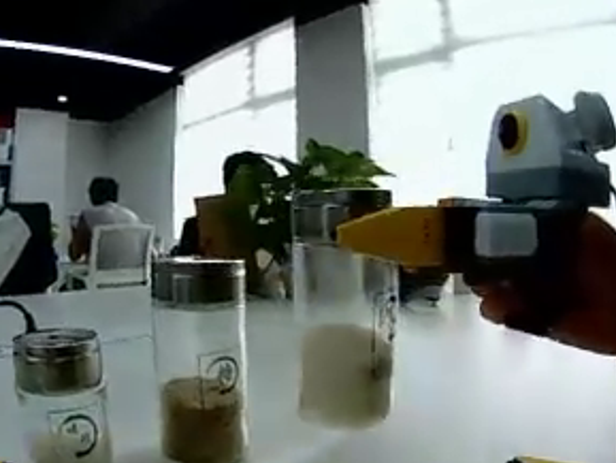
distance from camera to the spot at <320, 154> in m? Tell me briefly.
Roughly 1.04m from the viewpoint.

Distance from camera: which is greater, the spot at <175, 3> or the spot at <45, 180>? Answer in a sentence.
The more distant is the spot at <45, 180>.

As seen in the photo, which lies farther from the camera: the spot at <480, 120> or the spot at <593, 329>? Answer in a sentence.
The more distant is the spot at <480, 120>.

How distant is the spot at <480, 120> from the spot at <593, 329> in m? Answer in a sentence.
It's about 2.44m.

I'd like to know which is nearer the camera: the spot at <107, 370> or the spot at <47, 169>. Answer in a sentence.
The spot at <107, 370> is in front.

